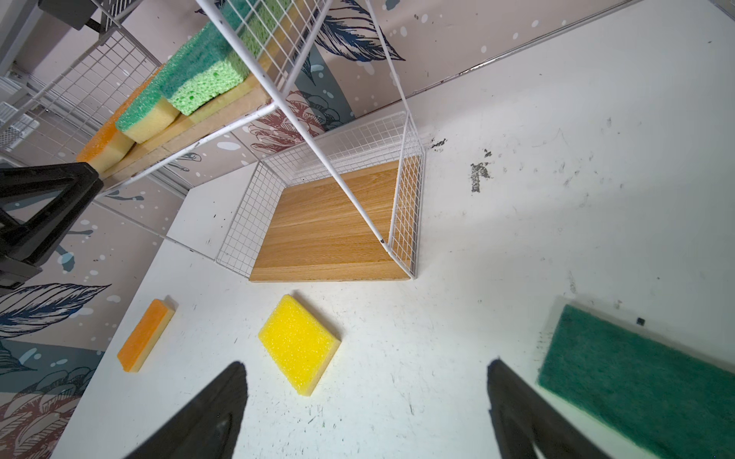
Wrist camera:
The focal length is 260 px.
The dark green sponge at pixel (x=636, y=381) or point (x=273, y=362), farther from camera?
Point (x=273, y=362) is the more distant one.
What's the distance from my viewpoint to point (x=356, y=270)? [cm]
I'd say 34.8cm.
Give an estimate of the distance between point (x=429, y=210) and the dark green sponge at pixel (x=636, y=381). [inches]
Looks like 9.4in.
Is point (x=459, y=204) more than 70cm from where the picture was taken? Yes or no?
no
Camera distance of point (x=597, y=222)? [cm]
Close to 25.8cm.
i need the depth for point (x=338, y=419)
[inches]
The camera is 11.2in from point (x=338, y=419).
